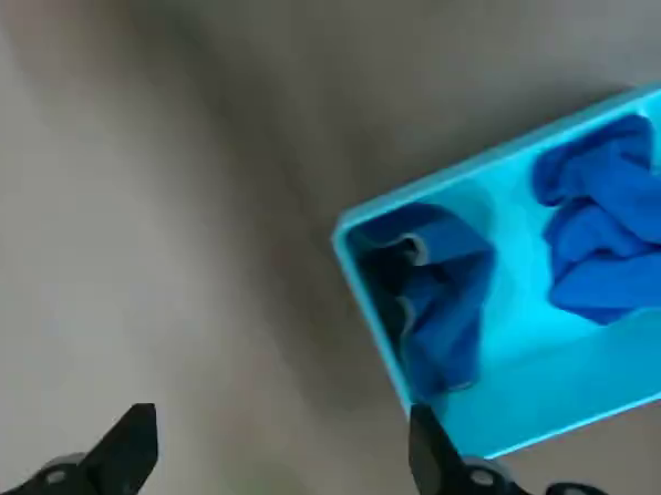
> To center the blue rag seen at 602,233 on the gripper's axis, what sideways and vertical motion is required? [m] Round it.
right by 0.26m; up by 0.06m
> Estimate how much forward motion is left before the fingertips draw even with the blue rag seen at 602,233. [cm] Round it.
23cm
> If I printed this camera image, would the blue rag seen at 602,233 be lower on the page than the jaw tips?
no
